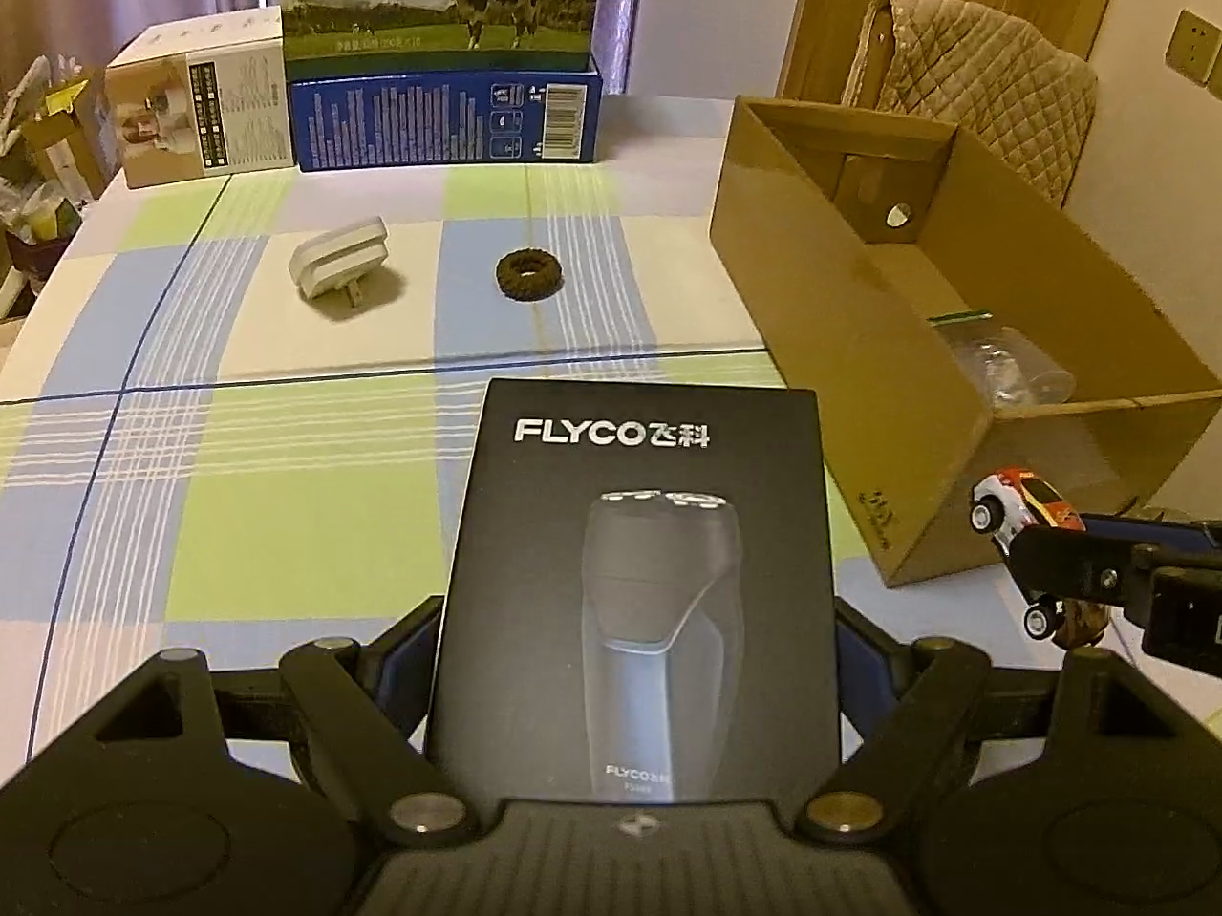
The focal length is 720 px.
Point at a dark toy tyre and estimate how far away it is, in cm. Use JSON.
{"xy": [529, 275], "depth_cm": 48.6}
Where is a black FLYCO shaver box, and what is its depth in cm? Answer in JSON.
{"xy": [639, 585], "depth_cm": 13.5}
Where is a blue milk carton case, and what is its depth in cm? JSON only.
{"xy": [443, 12], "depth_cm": 50.4}
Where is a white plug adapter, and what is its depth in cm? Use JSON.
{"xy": [340, 270], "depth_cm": 42.5}
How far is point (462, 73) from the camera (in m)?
0.547
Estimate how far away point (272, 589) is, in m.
0.315
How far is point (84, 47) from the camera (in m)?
1.088
